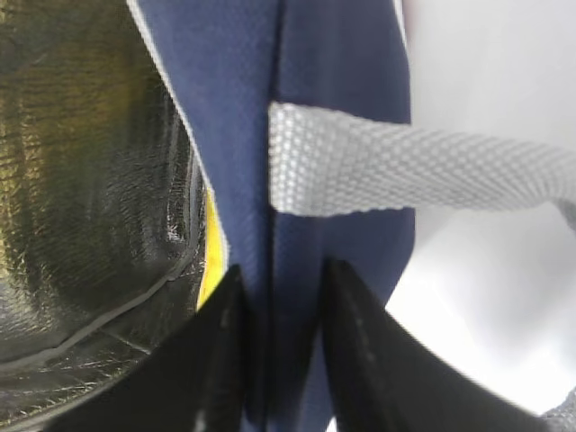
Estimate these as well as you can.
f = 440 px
Tell me how far into the scene point (x=117, y=212) sits, measured from the camera. Answer in millimetres. Reply in plain English.
=> Its depth is about 283 millimetres.
Point (x=303, y=343) — depth, in millimetres? Reply in plain English.
=> Roughly 107 millimetres from the viewpoint.
How much distance lies between point (x=283, y=393) and point (x=521, y=326), point to point, in millimetres? Reply in plain English.
=> roughly 132 millimetres
Find out if point (x=521, y=326) is farther than 100 millimetres from the camera
Return a boolean.
=> True
Tell me the distance from the camera to point (x=283, y=393). Answer in millimetres. Reply in plain English.
=> Looks like 109 millimetres.
Depth of point (x=494, y=129) from the viewer, in millimetres? Reply in plain English.
=> I'd say 198 millimetres.
Give an estimate of the distance between point (x=303, y=343) and point (x=117, y=212). Answer in millimetres. Reply in plain English.
=> Roughly 211 millimetres in a straight line.
How far does the camera sit from point (x=330, y=354), in millimetres? Reply in plain English.
=> 103 millimetres, roughly.
